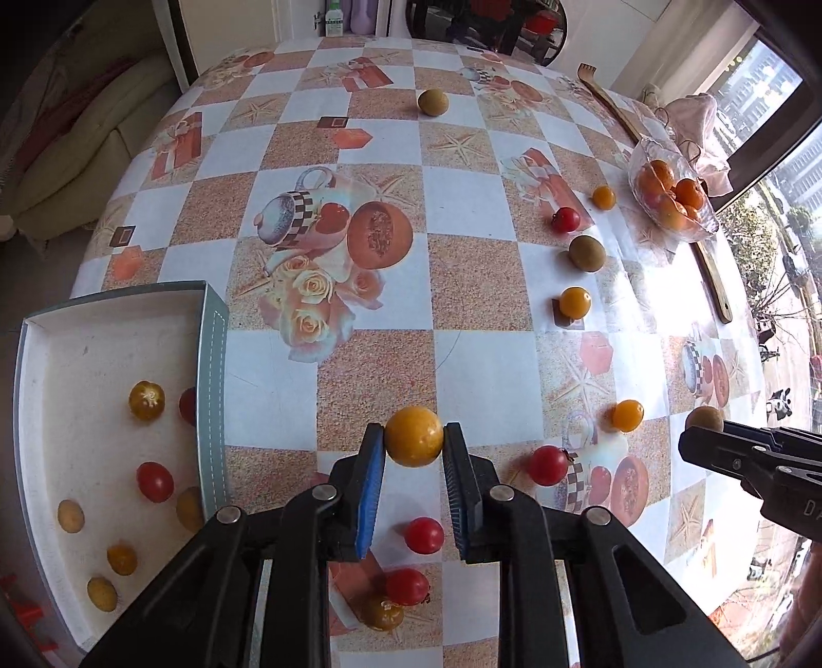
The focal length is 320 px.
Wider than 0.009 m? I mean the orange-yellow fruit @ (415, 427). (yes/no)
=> Yes.
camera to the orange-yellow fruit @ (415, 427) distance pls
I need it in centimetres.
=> 11
